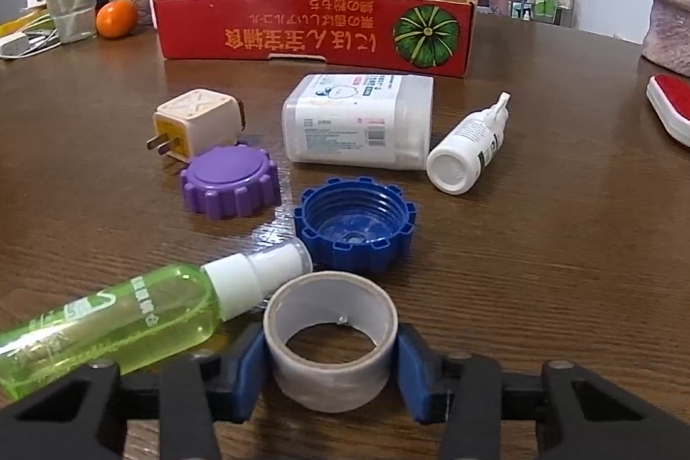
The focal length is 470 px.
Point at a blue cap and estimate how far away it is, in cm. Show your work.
Pixel: (355, 227)
Endpoints: (294, 213), (413, 235)
Size in pixels = √((413 - 294)² + (235 - 213)²) = 121 px
Physical size ≈ 5.2 cm
Depth = focal length · physical size / size in pixels = 470 · 5.2 / 121 = 20.2 cm
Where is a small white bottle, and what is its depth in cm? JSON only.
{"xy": [464, 150], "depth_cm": 24.0}
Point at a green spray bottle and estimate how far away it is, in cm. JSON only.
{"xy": [123, 327], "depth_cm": 14.7}
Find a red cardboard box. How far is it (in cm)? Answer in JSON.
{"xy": [317, 31], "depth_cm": 41.0}
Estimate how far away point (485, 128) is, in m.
0.260
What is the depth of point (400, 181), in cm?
26.3
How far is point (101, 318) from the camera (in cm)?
14.5
